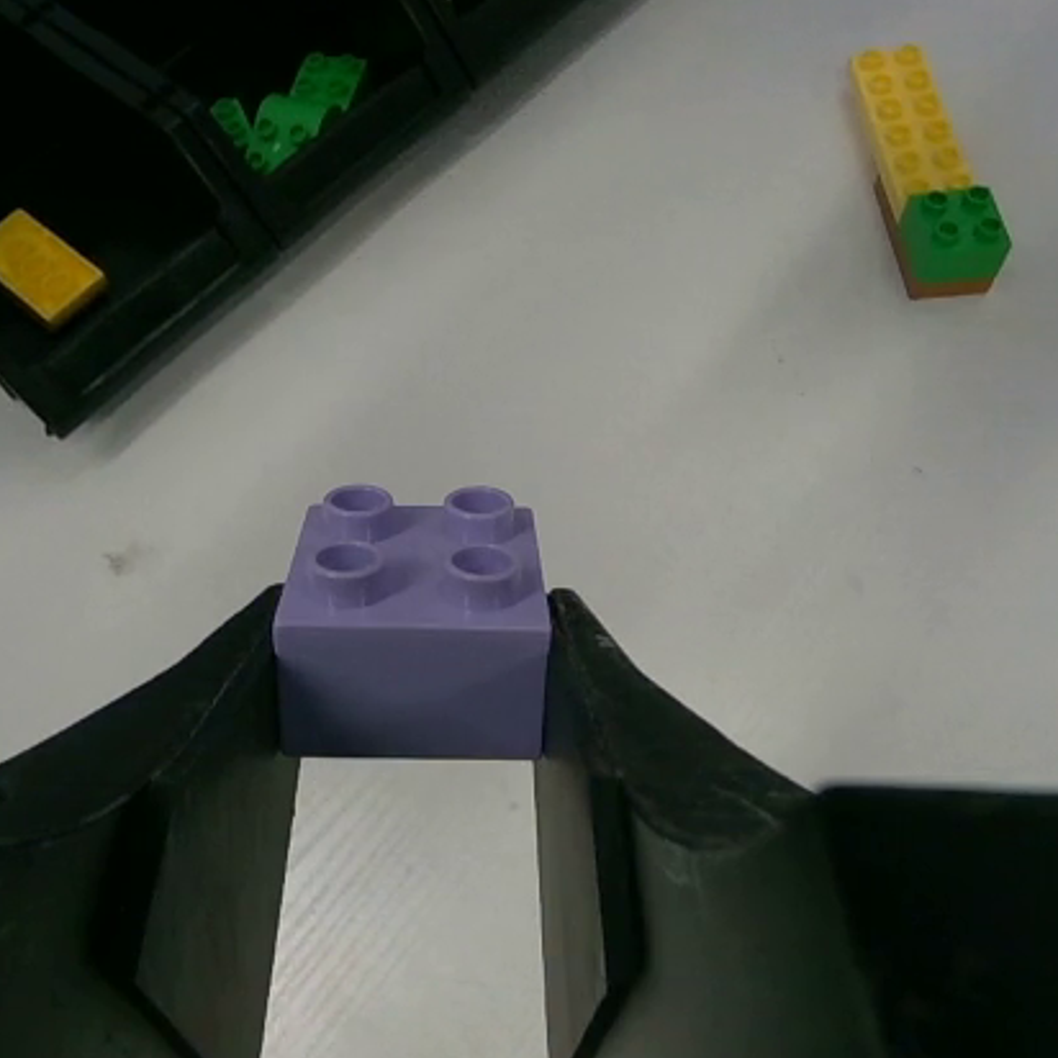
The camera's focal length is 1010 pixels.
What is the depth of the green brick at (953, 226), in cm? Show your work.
Physical size ≈ 3.6 cm
Endpoints: (949, 191), (960, 280)
Size in the image = √((960 - 949)² + (280 - 191)²) = 90 px
Distance = focal length × physical size / size in the image = 1010 × 3.6 / 90 = 40.4 cm
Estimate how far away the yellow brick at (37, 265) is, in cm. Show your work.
Physical size ≈ 3.2 cm
Endpoints: (12, 294), (60, 241)
Size in the image = √((60 - 12)² + (294 - 241)²) = 72 px
Distance = focal length × physical size / size in the image = 1010 × 3.2 / 72 = 44.9 cm
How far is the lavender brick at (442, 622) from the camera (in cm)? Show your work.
Physical size ≈ 3.1 cm
Endpoints: (276, 620), (548, 624)
Size in the image = √((548 - 276)² + (624 - 620)²) = 272 px
Distance = focal length × physical size / size in the image = 1010 × 3.1 / 272 = 11.5 cm
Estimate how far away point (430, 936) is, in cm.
31.6
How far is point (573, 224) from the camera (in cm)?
44.6
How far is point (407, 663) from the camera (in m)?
0.11
